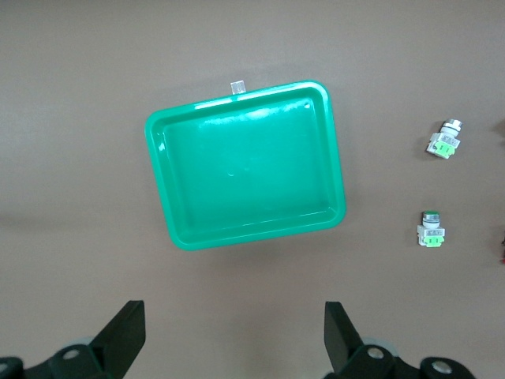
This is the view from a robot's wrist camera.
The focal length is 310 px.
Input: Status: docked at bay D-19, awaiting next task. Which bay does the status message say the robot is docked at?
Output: The robot is docked at bay D-19.
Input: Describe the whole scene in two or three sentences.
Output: An empty green tray with rounded corners lies on a plain greyish-brown surface. Two small white and green objects sit to the right of it, and a bit of something reddish shows at the right edge. Two black gripper fingers reach in from the bottom of the view.
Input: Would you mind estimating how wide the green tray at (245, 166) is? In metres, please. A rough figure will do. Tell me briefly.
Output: Something like 0.33 m.
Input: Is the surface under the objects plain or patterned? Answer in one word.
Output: Plain
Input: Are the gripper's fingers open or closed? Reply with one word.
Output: Open
